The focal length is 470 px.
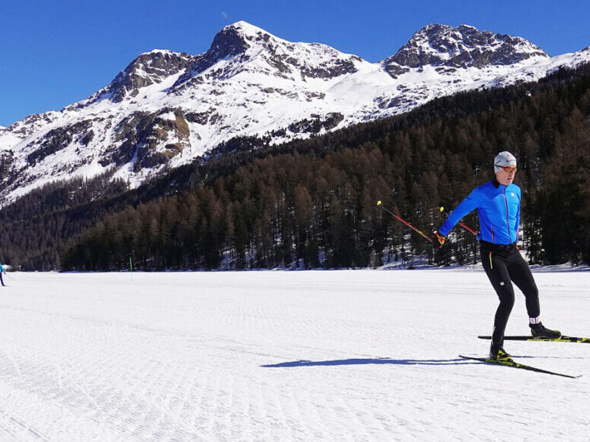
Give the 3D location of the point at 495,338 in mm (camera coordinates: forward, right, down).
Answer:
(4982, 2128, 1249)

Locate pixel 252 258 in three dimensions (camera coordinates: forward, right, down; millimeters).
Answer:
(76209, -6925, 6142)

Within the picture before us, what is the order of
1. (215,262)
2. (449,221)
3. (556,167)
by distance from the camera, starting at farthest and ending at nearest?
(215,262) > (556,167) > (449,221)

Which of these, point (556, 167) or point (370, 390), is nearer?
point (370, 390)

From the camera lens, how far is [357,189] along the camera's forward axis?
76689mm

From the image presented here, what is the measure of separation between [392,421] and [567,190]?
37985 millimetres

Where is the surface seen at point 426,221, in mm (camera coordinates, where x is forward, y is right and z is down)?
(57319, 16111, 89)

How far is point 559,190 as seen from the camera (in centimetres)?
3641

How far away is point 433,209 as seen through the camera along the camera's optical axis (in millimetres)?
58452

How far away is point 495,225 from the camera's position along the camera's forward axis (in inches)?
199

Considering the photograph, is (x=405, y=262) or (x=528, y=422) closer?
(x=528, y=422)

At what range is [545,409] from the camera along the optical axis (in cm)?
341

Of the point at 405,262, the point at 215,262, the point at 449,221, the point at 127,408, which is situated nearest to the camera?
the point at 127,408

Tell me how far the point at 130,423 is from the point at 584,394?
3.54m

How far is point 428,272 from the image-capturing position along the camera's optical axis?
1212 inches

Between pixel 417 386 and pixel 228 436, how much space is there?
5.98 ft

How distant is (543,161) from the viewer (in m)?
71.2

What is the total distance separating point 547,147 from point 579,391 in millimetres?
84078

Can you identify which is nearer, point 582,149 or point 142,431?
point 142,431

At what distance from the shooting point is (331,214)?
68.0 meters

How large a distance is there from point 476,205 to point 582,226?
1252 inches

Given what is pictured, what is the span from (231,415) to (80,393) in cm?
167

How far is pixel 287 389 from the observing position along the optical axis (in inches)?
165
